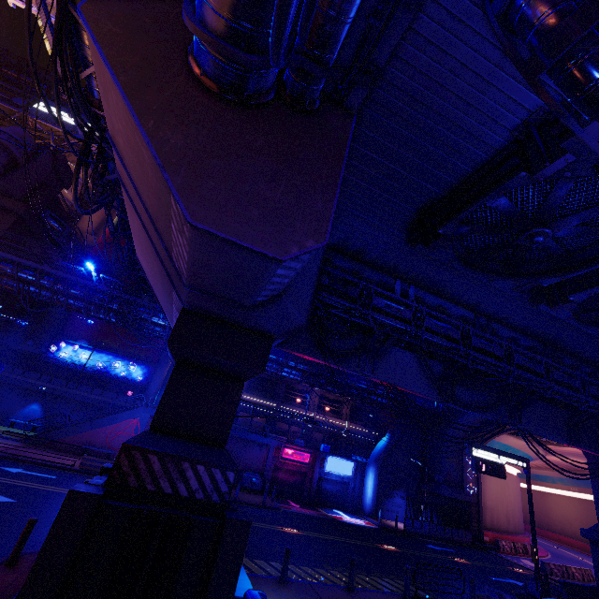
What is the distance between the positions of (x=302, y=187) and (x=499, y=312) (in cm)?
1374

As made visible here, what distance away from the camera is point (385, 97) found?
757cm

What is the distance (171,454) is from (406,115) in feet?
34.8

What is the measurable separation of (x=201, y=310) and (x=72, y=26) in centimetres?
920

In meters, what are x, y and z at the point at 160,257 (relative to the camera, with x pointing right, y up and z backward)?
(-4.14, 1.24, -8.93)

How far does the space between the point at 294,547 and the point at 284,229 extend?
58.1ft

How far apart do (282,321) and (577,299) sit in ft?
35.8

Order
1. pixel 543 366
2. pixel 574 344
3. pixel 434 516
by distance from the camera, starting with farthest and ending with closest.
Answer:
pixel 434 516, pixel 574 344, pixel 543 366

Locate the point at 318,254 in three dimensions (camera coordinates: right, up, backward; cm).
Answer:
(70, 166, -1092)

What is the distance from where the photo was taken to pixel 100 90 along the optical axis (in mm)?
6930

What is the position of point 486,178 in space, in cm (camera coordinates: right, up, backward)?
(497, 322, -796)

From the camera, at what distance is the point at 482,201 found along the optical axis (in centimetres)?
821

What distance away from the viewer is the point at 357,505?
1251 inches

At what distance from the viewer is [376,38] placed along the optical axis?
6.30 metres

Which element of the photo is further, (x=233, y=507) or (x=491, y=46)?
(x=233, y=507)

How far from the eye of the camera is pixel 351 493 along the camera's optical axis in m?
32.4

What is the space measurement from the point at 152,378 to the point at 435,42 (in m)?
43.1

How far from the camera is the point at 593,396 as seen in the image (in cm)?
1512

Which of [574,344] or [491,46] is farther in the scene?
[574,344]

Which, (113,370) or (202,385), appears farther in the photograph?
(113,370)

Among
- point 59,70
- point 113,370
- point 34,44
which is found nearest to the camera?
point 59,70

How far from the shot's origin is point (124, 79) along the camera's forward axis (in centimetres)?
547

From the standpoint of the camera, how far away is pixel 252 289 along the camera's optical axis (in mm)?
6840
